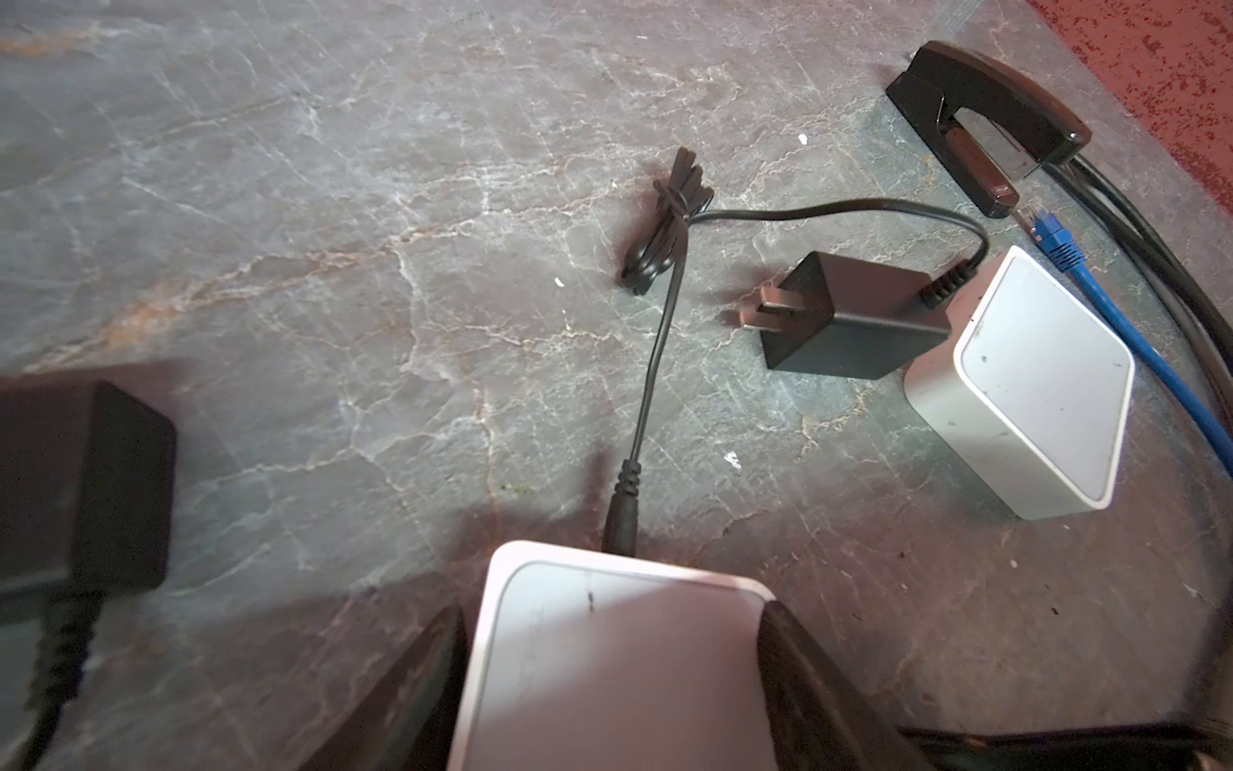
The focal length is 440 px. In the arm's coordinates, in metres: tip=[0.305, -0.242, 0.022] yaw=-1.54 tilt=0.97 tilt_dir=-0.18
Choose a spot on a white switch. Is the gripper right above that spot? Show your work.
White switch: at (601, 601)
Going straight down, the gripper lands at: (608, 633)
Gap right in the image ~ -0.004 m
Gap up in the image ~ 0.006 m
Image right, in the arm's axes = (cos(yaw), sin(yaw)) = (cos(-1.54), sin(-1.54)) = (0.031, -1.000)
Image up, in the arm's axes = (-sin(yaw), cos(yaw)) = (1.000, 0.031)
Move = gap right * image right + gap up * image up = -0.004 * (0.031, -1.000) + 0.006 * (1.000, 0.031) = (0.006, 0.004) m
New position = tip + move = (0.305, -0.242) + (0.006, 0.004) = (0.311, -0.238) m
Length of the move = sqrt(0.006**2 + 0.004**2) = 0.007 m
Lined up (within 0.02 m)? 0.007 < 0.02, so yes
